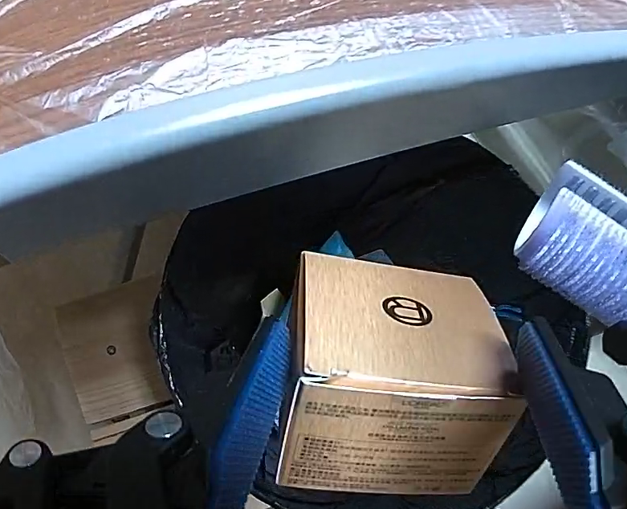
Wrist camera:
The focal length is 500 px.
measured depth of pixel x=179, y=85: 131 mm.
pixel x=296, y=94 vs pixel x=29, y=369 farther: Pixel x=29, y=369.
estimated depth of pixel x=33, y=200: 100 mm.
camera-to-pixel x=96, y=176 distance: 104 mm.
